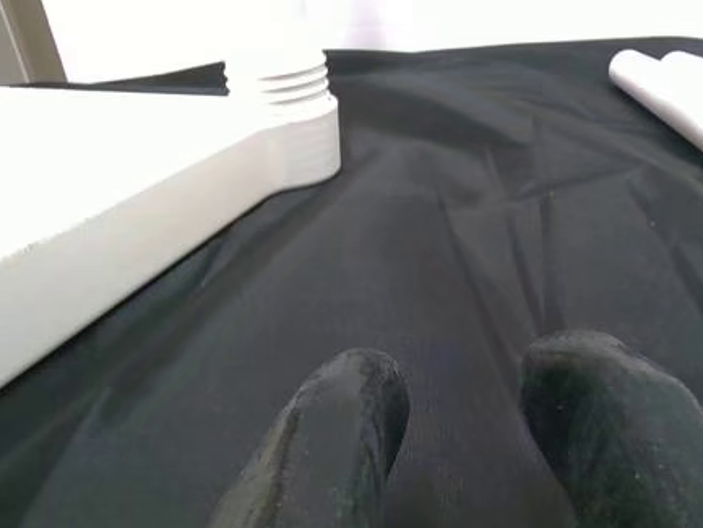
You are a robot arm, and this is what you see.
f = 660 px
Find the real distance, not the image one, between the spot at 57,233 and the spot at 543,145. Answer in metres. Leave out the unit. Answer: 0.225
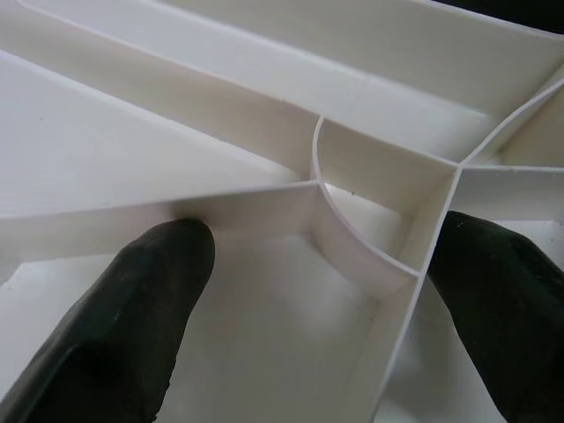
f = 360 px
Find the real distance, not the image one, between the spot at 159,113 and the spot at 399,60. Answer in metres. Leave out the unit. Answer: 0.094
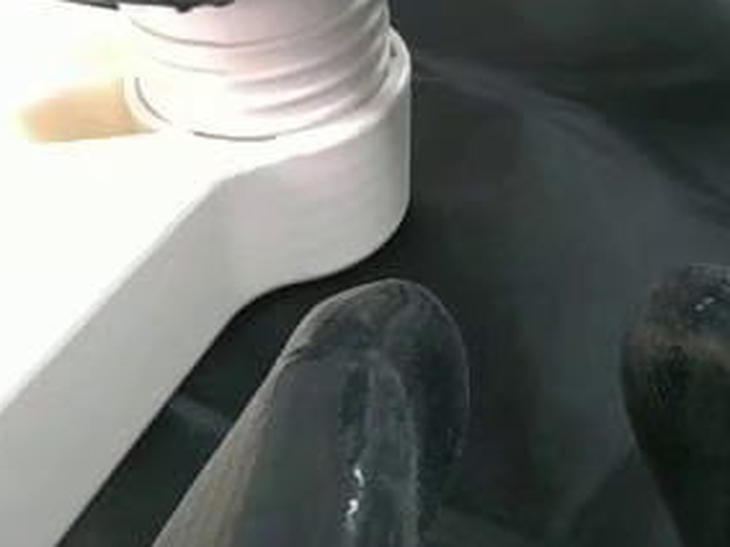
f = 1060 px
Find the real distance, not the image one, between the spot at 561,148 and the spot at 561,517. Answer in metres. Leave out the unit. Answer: 0.103
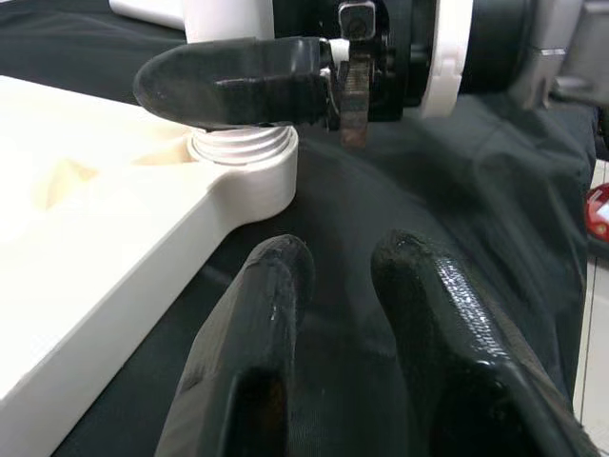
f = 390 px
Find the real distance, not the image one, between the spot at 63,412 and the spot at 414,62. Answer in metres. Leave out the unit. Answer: 0.150
